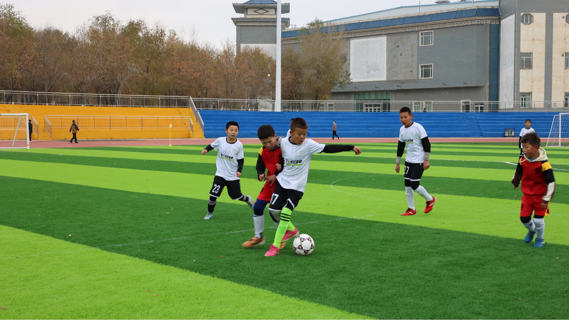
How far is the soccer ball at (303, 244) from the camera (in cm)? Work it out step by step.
Opposite edges: (292, 244), (314, 244)
Actual size ≈ 27.6 cm
Size in the image = 314 − 292 = 22 px
Focal length ≈ 490 px
Distance from the camera = focal length × actual size / size in the image = 490 × 27.6 / 22 = 614.7 cm
